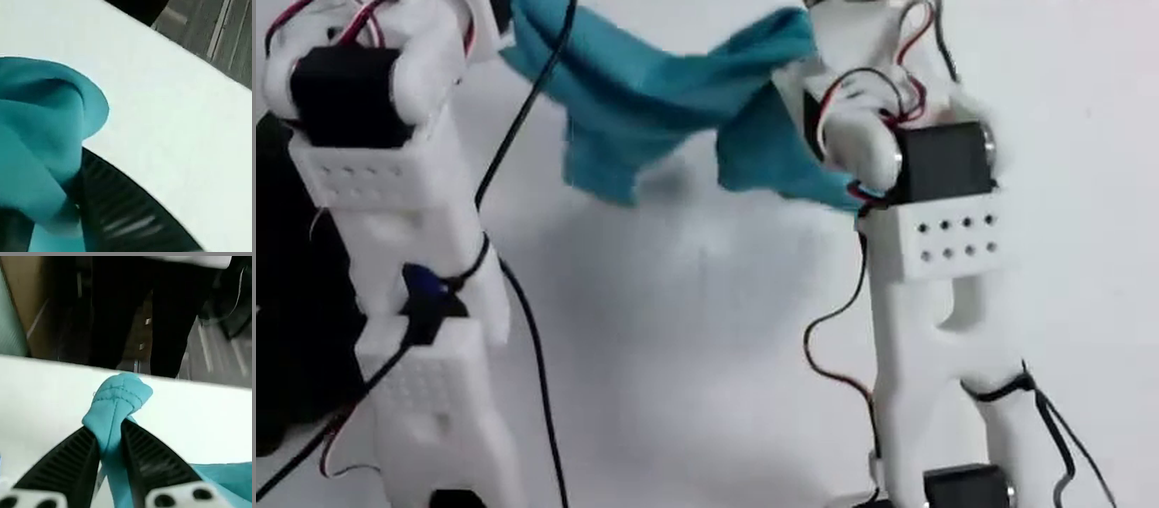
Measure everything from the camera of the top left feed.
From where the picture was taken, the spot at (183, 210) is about 377 mm away.
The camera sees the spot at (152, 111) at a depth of 403 mm.
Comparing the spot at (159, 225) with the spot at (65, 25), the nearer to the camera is the spot at (159, 225).
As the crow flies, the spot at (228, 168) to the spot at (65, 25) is 225 mm.
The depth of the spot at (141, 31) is 437 mm.
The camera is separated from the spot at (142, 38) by 434 mm.
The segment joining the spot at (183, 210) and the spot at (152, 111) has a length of 100 mm.
